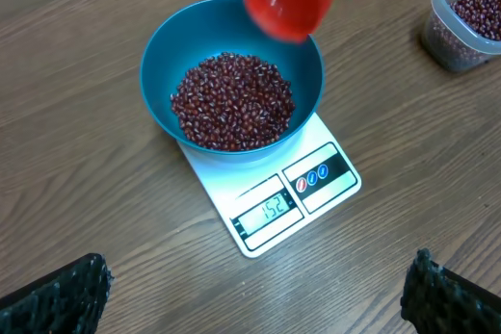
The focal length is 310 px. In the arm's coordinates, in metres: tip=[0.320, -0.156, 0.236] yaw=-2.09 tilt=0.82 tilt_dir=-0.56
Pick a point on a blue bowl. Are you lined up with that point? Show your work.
Blue bowl: pixel (212, 29)
Spot straight below the gripper: (249, 277)
Offset right in the picture ~ -0.047 m
Offset up in the picture ~ 0.247 m
Picture right, in the arm's axes = (cos(yaw), sin(yaw)) = (cos(-2.09), sin(-2.09)) = (-0.496, -0.868)
Picture up, in the arm's axes = (-sin(yaw), cos(yaw)) = (0.868, -0.496)
Move = offset right * picture right + offset up * picture up = -0.047 * (-0.496, -0.868) + 0.247 * (0.868, -0.496) = (0.238, -0.082) m
Target = tip + move = (0.320, -0.156) + (0.238, -0.082) = (0.558, -0.238) m
Distance to move = sqrt(0.238**2 + (-0.082)**2) = 0.252 m
Lined up (within 0.02 m)? 0.252 >= 0.02, so no
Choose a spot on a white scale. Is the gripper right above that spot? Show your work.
White scale: pixel (272, 193)
Spot straight below the gripper: (249, 277)
Offset right in the picture ~ 0.022 m
Offset up in the picture ~ 0.084 m
Picture right, in the arm's axes = (cos(yaw), sin(yaw)) = (cos(-2.09), sin(-2.09)) = (-0.496, -0.868)
Picture up, in the arm's axes = (-sin(yaw), cos(yaw)) = (0.868, -0.496)
Move = offset right * picture right + offset up * picture up = 0.022 * (-0.496, -0.868) + 0.084 * (0.868, -0.496) = (0.062, -0.061) m
Target = tip + move = (0.320, -0.156) + (0.062, -0.061) = (0.382, -0.217) m
Distance to move = sqrt(0.062**2 + (-0.061)**2) = 0.087 m
Lined up (within 0.02 m)? 0.087 >= 0.02, so no
